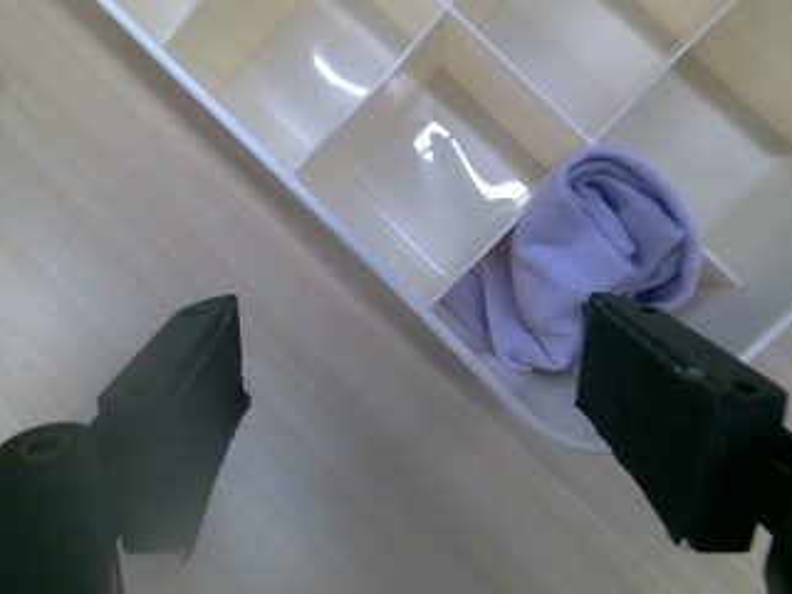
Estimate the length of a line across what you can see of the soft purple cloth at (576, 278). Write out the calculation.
Actual size ≈ 7.2 cm
Edges: (498, 357), (670, 186)
Size in the image = sqrt((670 - 498)^2 + (357 - 186)^2) = 243 px
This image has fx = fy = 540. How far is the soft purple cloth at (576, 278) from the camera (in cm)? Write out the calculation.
Depth = focal length * actual size / size in the image = 540 * 7.2 / 243 = 16.0 cm
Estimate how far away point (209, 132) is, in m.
0.214
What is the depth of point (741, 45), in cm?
17.1
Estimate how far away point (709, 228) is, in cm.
19.4
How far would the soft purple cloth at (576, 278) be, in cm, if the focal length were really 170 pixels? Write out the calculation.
Depth = focal length * actual size / size in the image = 170 * 7.2 / 243 = 5.0 cm
